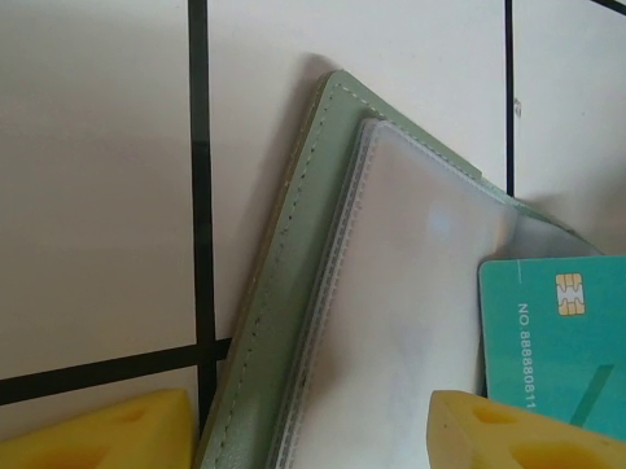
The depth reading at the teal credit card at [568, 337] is 0.139 m.
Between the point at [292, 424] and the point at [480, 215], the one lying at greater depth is the point at [480, 215].
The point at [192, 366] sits 0.096 m from the camera.
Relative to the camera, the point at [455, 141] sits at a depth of 0.139 m.
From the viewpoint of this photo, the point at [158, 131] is 0.091 m away.
